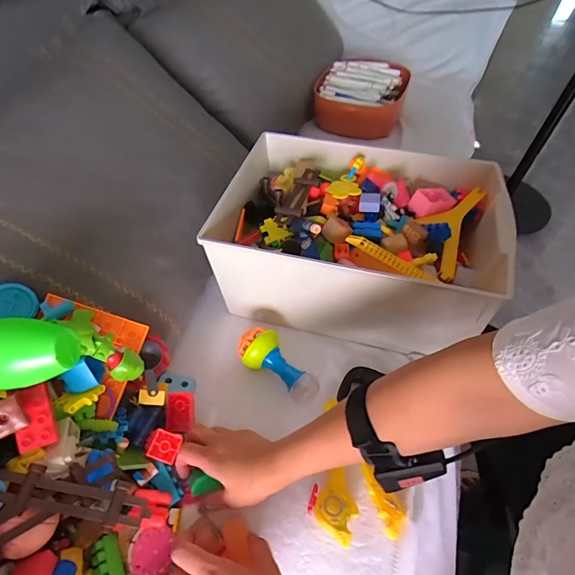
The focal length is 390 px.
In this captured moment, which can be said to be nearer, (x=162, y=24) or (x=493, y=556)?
(x=493, y=556)

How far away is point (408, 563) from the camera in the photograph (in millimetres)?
442

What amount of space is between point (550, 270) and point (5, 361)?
1.653 m

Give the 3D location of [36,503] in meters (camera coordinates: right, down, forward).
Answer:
(-0.227, 0.196, 0.357)

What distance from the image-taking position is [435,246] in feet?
1.901

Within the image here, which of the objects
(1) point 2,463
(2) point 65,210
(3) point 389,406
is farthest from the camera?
(2) point 65,210

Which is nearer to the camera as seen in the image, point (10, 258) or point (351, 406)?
point (351, 406)

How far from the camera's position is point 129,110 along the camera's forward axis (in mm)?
634

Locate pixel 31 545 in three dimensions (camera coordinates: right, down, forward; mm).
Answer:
(-233, 234, 358)

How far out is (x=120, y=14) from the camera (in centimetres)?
78.6

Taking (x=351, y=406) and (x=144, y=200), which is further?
(x=144, y=200)

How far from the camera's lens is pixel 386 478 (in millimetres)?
397

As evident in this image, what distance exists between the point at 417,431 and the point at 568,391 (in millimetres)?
126

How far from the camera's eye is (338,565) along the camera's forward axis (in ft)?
1.456

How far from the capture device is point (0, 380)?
351mm

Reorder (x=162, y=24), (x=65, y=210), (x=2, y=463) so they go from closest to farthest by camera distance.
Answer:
(x=2, y=463) < (x=65, y=210) < (x=162, y=24)

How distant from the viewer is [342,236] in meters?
0.574

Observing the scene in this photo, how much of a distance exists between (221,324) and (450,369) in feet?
1.318

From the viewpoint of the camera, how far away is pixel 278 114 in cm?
100.9

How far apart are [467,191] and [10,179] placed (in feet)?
2.221

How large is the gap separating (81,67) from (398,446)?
707mm

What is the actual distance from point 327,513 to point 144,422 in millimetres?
246

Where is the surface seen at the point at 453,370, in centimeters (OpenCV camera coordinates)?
(13.4, 6.7, 31.9)
